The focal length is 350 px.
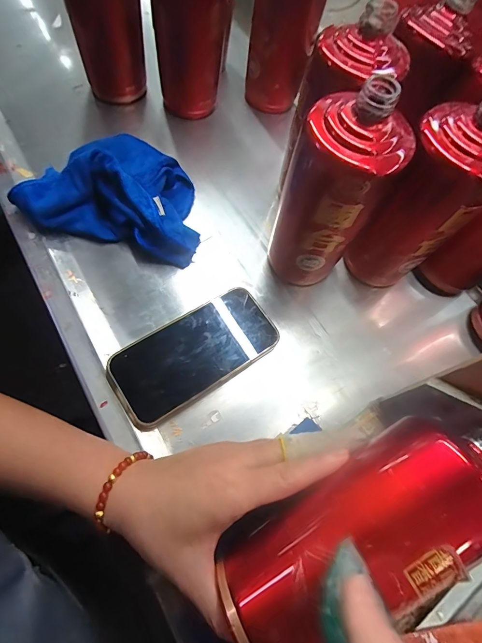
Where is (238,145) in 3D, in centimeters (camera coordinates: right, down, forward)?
(-0.4, -23.3, 46.0)

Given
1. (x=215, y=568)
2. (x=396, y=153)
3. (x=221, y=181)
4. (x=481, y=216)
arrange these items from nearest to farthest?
(x=215, y=568) → (x=396, y=153) → (x=481, y=216) → (x=221, y=181)

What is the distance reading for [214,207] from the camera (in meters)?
0.42

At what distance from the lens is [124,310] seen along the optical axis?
0.36 meters

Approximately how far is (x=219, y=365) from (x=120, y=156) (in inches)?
10.78

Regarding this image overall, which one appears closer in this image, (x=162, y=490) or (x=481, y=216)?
(x=162, y=490)

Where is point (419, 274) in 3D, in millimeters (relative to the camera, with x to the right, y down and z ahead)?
(206, -54, 401)

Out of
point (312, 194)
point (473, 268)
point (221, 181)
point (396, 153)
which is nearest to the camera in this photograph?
point (396, 153)

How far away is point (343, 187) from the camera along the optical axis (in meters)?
0.25

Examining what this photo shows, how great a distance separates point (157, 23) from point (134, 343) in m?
0.38

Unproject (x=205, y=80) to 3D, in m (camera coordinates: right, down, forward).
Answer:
(-0.045, -0.304, 0.440)

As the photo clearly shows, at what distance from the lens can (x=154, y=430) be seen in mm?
318

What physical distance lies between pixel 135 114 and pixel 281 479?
0.50 metres

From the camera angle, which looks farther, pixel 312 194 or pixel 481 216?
pixel 481 216

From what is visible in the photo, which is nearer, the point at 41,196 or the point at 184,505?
the point at 184,505

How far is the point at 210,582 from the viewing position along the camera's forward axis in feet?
0.70

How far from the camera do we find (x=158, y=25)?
41.3 centimetres

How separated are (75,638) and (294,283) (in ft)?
1.10

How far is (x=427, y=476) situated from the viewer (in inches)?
8.43

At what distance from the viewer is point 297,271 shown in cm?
36.4

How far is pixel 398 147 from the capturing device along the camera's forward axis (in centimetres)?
24.7

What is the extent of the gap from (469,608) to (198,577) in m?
0.24

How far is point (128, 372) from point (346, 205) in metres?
0.24
